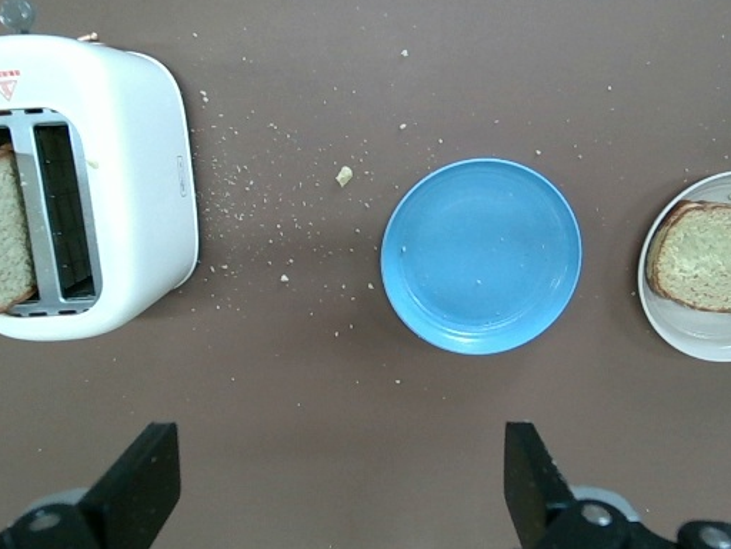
- Someone sees this photo reflected in a mirror. Which half, right or left, should they look at to find the toaster?
= right
- Should a person facing the camera turn left to look at the plate at (480, 253)?
= yes
- Pushing the toaster from its left side in the image, would it travel toward the middle or the edge of the photo?
= the middle
